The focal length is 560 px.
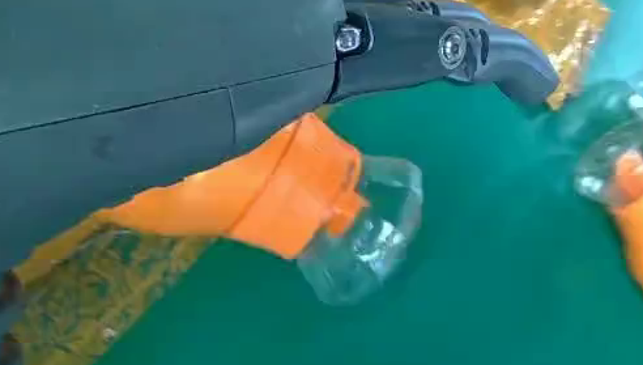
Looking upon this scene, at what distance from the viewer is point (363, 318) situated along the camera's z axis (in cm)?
25.2

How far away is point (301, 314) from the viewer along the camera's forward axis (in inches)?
9.49

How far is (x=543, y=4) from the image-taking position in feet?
1.156

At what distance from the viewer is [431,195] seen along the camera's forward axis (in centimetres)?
29.1

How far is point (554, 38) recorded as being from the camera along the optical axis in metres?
0.351

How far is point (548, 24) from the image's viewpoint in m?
0.352

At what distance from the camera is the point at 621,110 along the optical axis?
373mm
